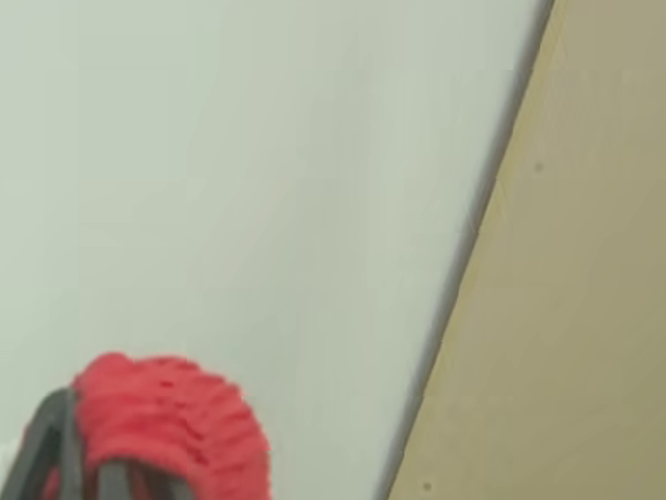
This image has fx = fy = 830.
- camera-to-spot at <77, 34> distance: 22 inches
- the spot at <233, 344> z-depth: 33 inches
- lens-to-spot at <468, 237> distance: 52 inches
- the spot at <408, 126> distance from viewpoint: 41 inches
- direct distance the spot at <77, 34>–the spot at <233, 344>: 15 inches
- the spot at <313, 409> or the spot at <155, 252> farther away: The spot at <313, 409>
- distance the spot at <155, 252> to the spot at <408, 126>: 18 inches
- dist the spot at <313, 409> to the spot at <468, 237>: 17 inches
